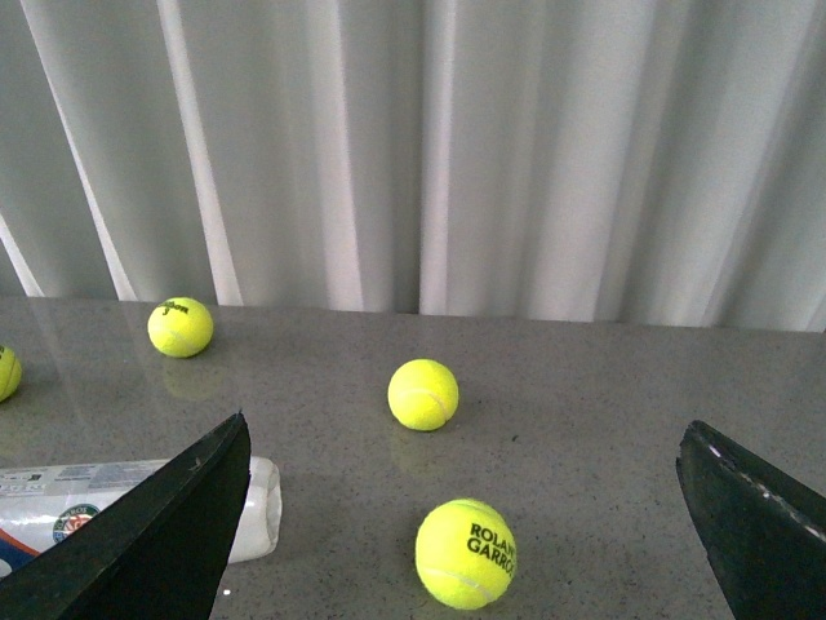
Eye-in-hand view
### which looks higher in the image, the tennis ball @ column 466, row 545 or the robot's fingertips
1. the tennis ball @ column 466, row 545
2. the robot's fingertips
2

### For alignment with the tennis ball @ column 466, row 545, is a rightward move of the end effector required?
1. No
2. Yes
2

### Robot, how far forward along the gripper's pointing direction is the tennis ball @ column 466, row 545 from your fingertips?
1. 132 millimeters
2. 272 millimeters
1

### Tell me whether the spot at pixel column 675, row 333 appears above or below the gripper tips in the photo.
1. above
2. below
1

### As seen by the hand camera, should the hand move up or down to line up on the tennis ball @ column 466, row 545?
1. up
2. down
2

